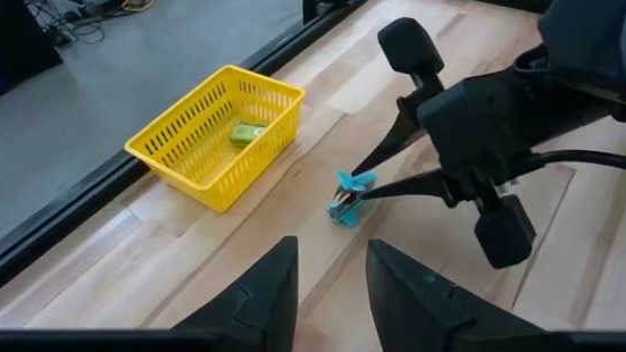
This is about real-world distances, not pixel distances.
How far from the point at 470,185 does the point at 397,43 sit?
4.84 inches

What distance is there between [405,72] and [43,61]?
8.028ft

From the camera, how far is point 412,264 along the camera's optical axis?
3.39 inches

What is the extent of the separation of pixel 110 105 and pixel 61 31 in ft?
2.705

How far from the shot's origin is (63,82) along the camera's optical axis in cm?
204.7

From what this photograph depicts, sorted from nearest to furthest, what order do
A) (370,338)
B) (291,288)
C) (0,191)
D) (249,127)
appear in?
1. (291,288)
2. (370,338)
3. (249,127)
4. (0,191)

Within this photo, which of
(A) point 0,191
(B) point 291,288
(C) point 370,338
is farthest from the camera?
(A) point 0,191

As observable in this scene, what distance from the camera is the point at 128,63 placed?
2.138m

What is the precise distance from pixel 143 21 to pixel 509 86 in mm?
2774

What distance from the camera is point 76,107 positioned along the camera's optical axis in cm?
188.8

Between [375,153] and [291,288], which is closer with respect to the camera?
[291,288]

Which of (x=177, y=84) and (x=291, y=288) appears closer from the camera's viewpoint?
(x=291, y=288)

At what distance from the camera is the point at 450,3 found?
2.149 feet

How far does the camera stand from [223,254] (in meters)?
0.359

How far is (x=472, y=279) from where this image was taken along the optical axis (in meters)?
0.330

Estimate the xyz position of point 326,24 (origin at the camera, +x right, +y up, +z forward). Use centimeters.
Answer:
(2.2, 24.7, 61.1)

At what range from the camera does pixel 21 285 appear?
34.4 cm

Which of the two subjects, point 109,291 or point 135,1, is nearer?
point 109,291

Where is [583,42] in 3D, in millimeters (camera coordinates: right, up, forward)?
(124, 61, 175)

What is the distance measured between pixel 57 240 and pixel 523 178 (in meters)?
0.500

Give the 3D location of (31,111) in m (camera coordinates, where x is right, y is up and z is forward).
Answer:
(-1.486, 0.339, 1.877)

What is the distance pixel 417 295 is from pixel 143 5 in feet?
10.208

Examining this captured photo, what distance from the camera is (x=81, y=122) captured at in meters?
1.802
